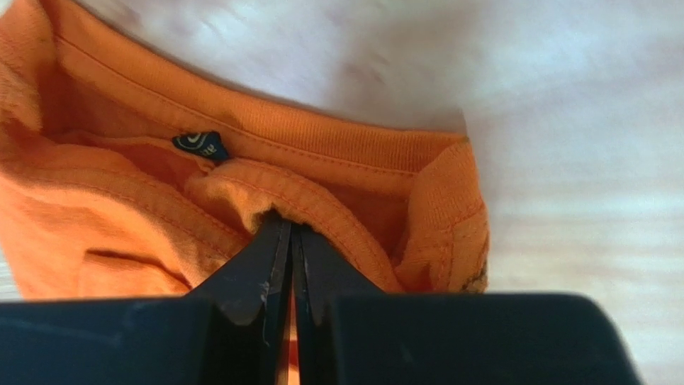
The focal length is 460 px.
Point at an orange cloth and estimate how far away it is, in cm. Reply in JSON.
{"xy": [124, 215], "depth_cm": 13.4}
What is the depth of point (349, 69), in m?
0.121
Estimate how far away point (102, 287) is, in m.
0.158
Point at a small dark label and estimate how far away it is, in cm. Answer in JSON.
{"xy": [203, 144], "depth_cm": 13.7}
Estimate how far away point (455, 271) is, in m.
0.120
